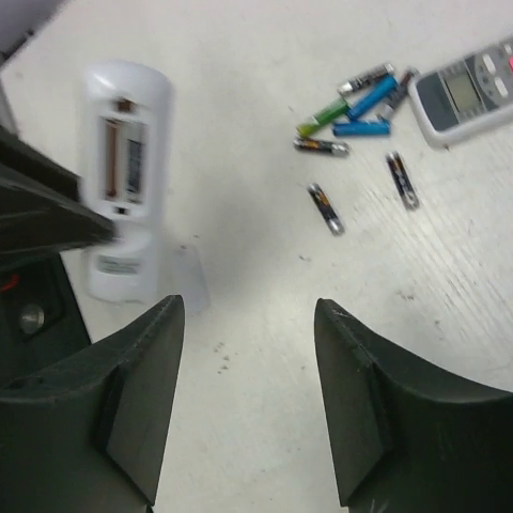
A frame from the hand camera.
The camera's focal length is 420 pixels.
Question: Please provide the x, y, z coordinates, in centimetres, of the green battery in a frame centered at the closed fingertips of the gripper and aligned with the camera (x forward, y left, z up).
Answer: (17.6, -6.8, 13.3)

